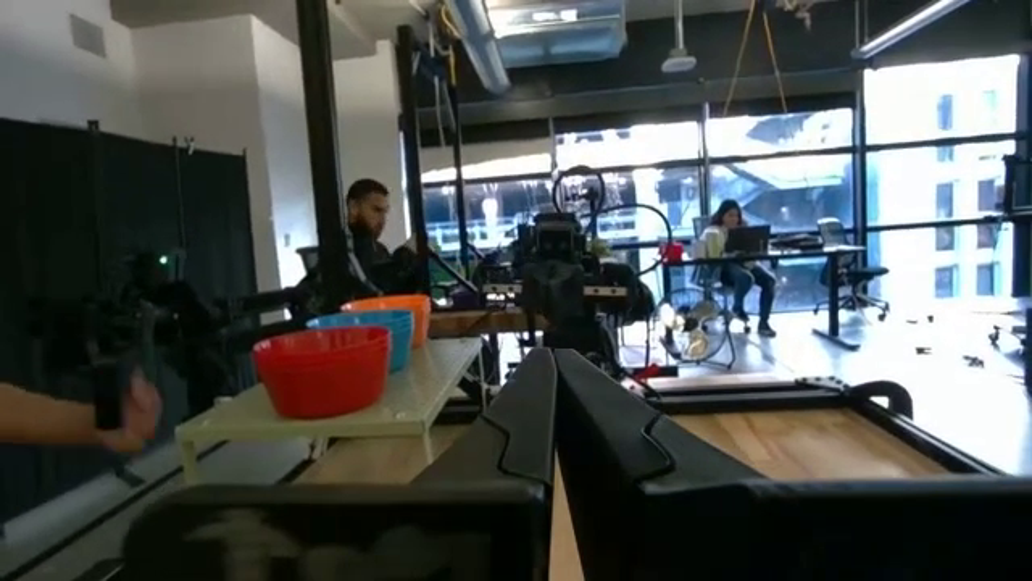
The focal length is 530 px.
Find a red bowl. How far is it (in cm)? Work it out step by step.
Location: (320, 368)
Edges: (263, 381), (388, 365)
Apparent size = √((388 - 263)² + (381 - 365)²) = 126 px
True size ≈ 10.1 cm
Distance = focal length · true size / apparent size = 530 · 10.1 / 126 = 42.5 cm
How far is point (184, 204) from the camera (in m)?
3.07
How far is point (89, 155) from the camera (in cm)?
254.9
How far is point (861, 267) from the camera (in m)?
4.53
